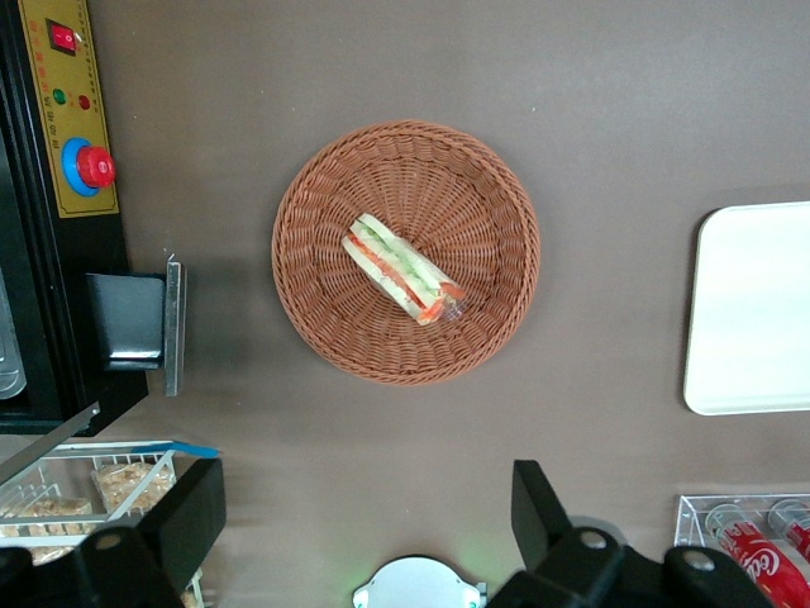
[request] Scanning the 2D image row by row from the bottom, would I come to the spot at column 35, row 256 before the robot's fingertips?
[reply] no
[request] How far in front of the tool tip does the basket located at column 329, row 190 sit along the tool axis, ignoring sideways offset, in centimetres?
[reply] 41.6
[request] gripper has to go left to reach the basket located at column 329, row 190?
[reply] yes
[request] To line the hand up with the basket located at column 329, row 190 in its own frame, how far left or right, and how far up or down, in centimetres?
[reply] left by 7.4; up by 12.0
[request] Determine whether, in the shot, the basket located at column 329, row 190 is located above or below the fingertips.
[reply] above
